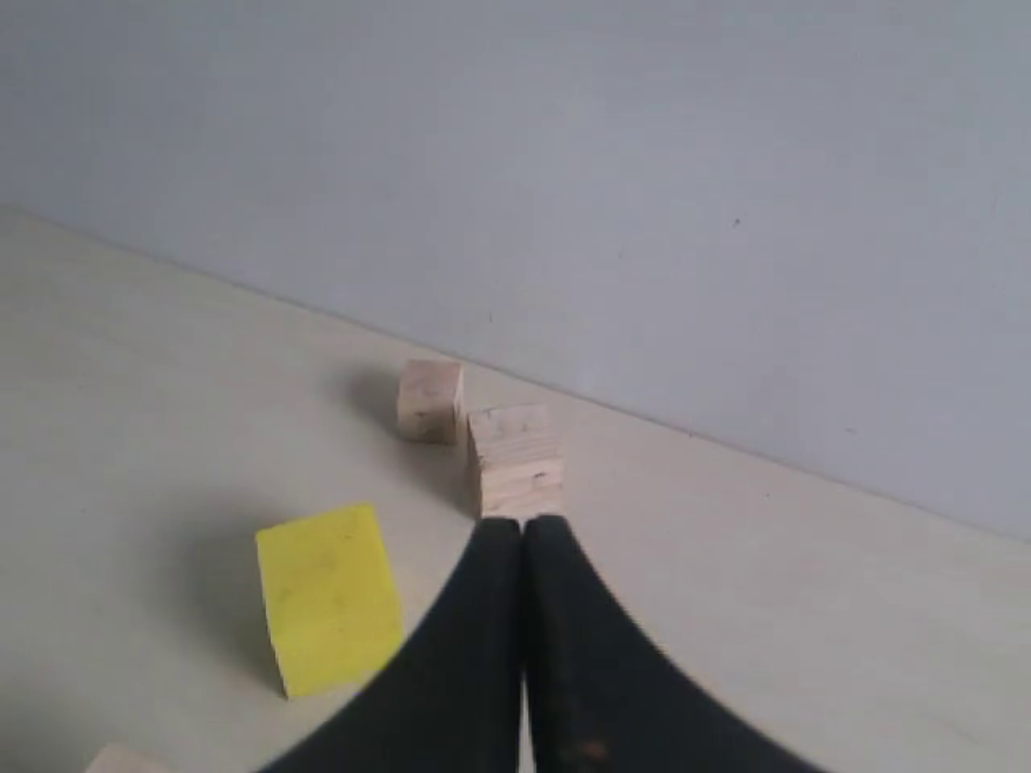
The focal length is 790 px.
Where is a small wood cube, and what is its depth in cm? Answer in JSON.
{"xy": [430, 385], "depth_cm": 52.5}
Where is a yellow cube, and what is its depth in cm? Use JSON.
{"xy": [327, 583], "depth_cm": 38.4}
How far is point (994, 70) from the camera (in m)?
0.349
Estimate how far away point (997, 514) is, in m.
0.481
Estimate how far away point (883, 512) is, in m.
0.496
